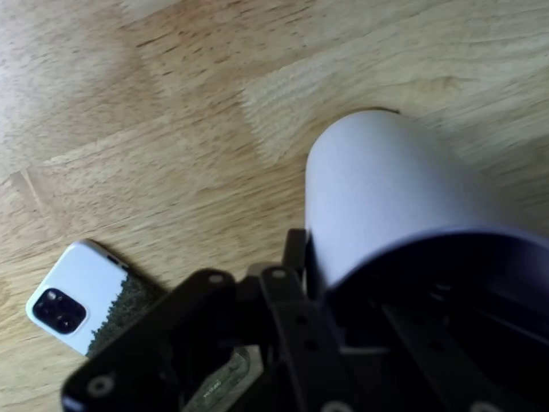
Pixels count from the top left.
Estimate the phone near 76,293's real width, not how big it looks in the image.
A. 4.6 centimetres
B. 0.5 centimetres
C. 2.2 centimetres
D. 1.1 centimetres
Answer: A
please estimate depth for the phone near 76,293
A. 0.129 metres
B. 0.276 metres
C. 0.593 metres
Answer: B
